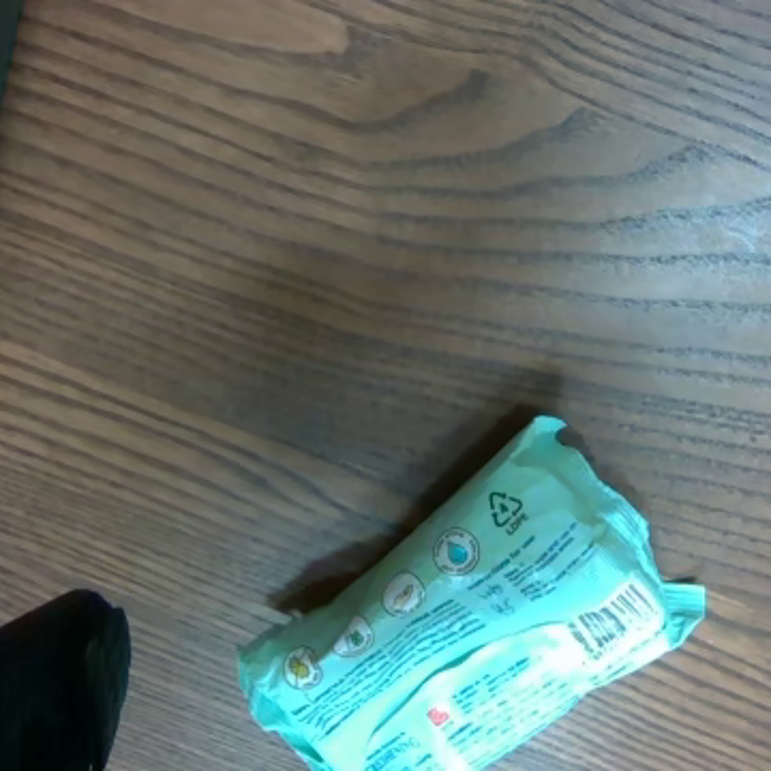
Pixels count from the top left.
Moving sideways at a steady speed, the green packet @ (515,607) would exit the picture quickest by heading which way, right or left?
right
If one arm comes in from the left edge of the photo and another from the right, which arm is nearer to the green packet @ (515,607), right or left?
right
